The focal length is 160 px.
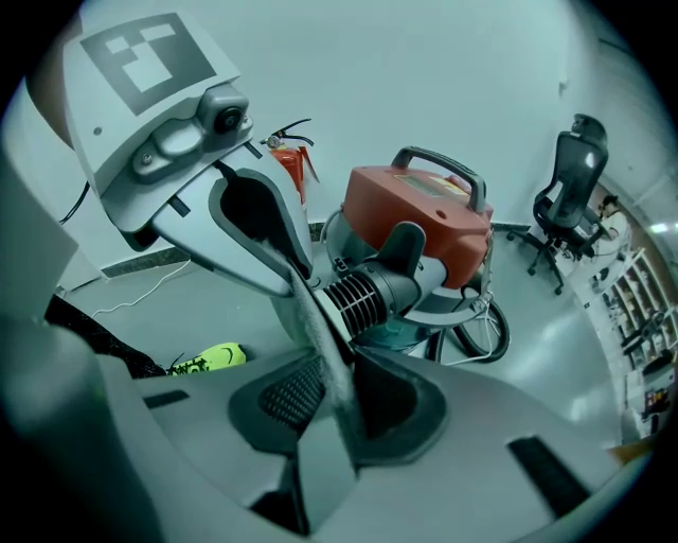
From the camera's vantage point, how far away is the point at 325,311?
4.19 inches

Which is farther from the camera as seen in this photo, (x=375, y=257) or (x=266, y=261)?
(x=375, y=257)

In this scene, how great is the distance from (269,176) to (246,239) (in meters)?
0.052

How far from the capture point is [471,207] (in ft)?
0.481

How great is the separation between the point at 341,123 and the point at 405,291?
1.816 feet

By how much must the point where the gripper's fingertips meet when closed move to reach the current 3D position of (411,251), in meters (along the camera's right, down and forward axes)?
(0.066, -0.066, 0.015)

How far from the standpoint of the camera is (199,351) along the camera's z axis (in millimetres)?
378

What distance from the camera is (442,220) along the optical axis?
0.400 feet

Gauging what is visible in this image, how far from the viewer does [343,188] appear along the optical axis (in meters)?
0.585

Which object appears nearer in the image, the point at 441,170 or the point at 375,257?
the point at 375,257

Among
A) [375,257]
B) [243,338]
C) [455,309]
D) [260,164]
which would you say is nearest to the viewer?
[260,164]

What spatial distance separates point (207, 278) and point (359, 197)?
27.63 inches

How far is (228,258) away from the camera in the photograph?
0.081 m

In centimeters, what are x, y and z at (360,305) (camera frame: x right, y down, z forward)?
(1.8, 3.0, 12.5)

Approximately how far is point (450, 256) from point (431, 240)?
0.105ft

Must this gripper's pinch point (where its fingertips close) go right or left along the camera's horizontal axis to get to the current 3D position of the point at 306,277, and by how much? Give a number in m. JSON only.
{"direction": "left", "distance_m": 0.019}

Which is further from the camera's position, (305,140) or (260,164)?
(305,140)

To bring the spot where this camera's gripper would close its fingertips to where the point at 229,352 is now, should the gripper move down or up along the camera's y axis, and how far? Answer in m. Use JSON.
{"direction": "down", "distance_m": 0.172}

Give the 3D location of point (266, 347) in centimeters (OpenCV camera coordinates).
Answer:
(-21.4, 23.5, 42.4)

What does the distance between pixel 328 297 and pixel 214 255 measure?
0.273 ft

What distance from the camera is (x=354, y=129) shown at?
42.6 cm

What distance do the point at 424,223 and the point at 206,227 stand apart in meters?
0.159

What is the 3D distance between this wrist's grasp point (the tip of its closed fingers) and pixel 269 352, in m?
0.412

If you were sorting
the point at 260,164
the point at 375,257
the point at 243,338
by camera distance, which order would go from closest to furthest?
the point at 260,164 < the point at 375,257 < the point at 243,338

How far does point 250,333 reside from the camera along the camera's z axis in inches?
17.52

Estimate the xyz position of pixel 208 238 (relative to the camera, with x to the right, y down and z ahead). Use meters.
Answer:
(-0.072, -0.017, 0.073)

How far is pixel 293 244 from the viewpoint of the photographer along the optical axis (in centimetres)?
11.7
